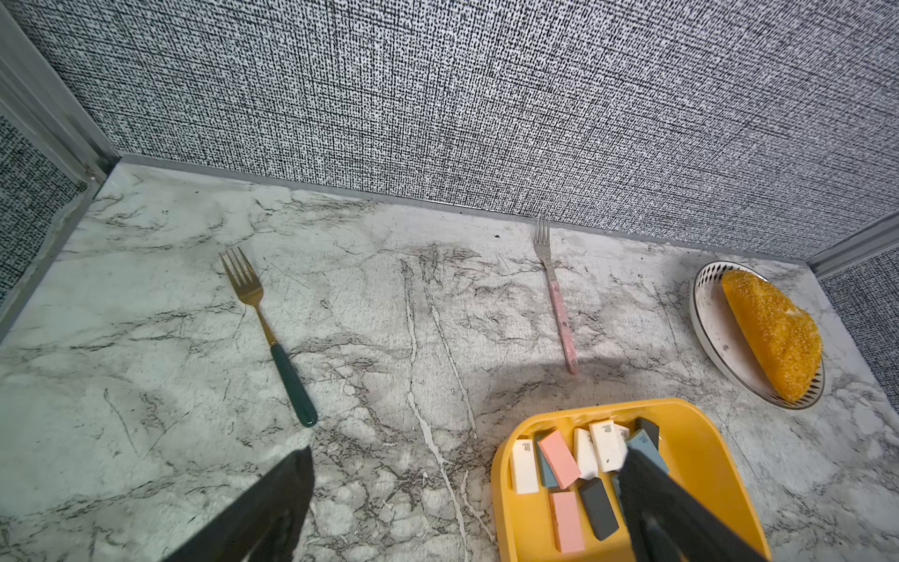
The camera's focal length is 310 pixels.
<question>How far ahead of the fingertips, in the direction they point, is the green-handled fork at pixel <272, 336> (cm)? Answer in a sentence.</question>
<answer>It's 19 cm.</answer>
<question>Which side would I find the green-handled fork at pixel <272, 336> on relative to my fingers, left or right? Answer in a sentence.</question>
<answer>It's left for the green-handled fork at pixel <272, 336>.</answer>
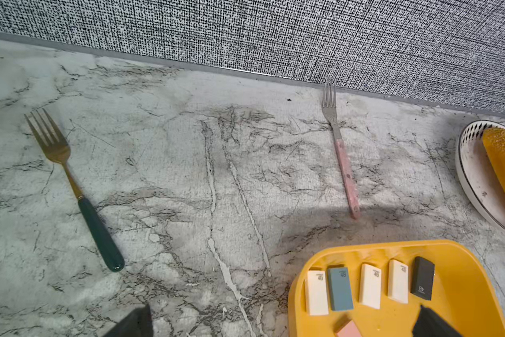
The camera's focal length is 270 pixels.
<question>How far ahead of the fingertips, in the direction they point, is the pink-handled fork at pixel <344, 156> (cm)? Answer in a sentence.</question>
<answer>It's 30 cm.</answer>
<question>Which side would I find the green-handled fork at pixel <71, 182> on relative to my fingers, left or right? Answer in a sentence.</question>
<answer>It's left for the green-handled fork at pixel <71, 182>.</answer>
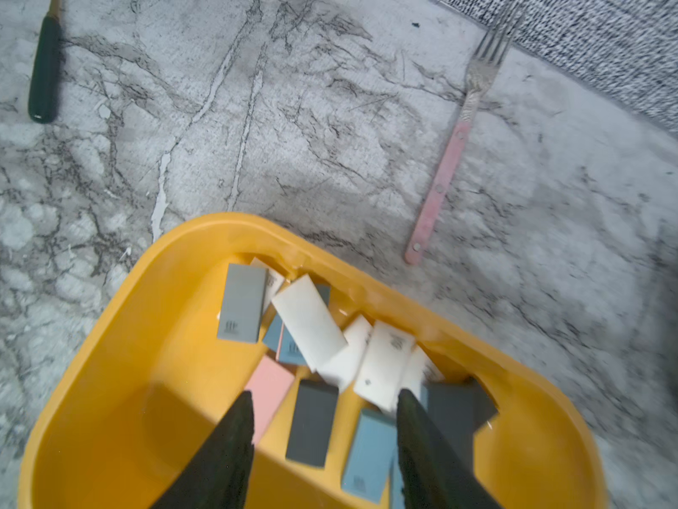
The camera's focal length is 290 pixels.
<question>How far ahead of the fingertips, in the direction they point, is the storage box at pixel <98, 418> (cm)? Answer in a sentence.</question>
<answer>It's 3 cm.</answer>
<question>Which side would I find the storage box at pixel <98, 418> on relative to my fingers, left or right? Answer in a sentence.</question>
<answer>It's left for the storage box at pixel <98, 418>.</answer>
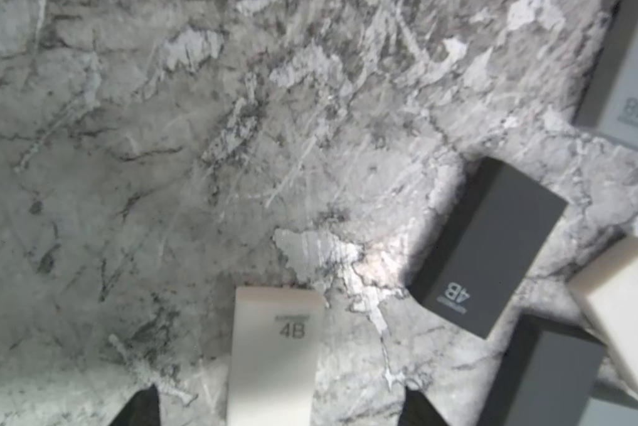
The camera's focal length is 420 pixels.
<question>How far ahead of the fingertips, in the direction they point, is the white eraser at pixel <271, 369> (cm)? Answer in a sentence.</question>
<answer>It's 2 cm.</answer>
